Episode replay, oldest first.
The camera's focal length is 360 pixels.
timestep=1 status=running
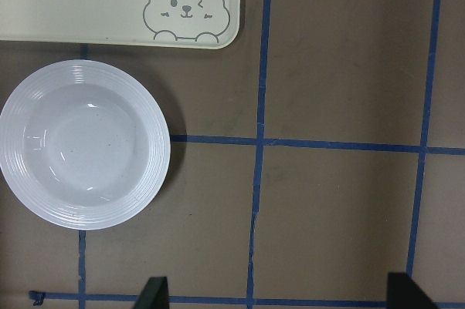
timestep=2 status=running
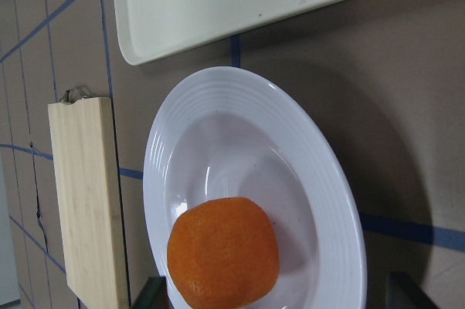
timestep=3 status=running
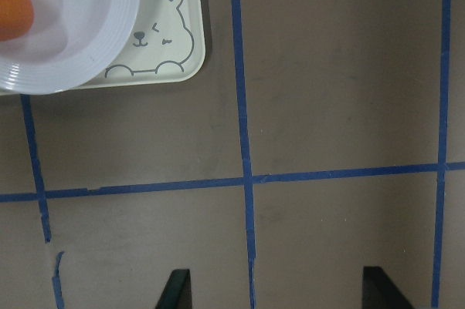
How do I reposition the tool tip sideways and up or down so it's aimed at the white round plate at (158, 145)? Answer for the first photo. left: 0.132m / up: 0.040m
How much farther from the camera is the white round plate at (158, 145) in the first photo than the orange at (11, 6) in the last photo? 0.120m
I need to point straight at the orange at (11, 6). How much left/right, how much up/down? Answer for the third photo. left: 0.247m / up: 0.186m
